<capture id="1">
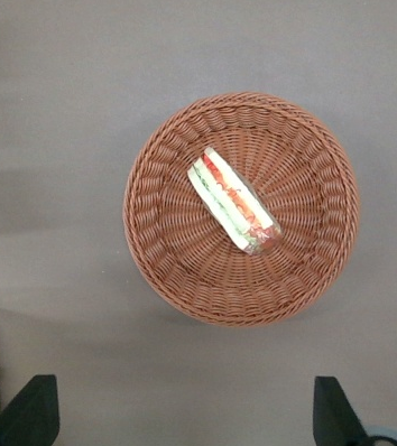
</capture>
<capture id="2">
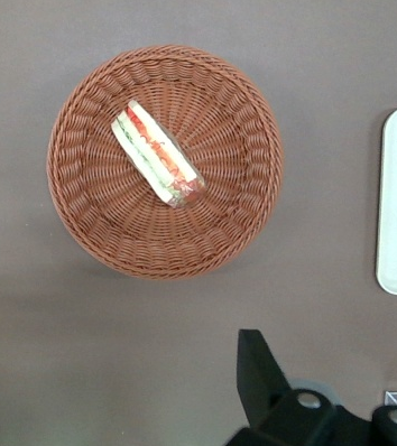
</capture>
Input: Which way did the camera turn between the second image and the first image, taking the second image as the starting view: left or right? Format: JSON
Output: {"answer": "left"}
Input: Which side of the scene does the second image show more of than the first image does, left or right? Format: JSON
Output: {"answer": "right"}
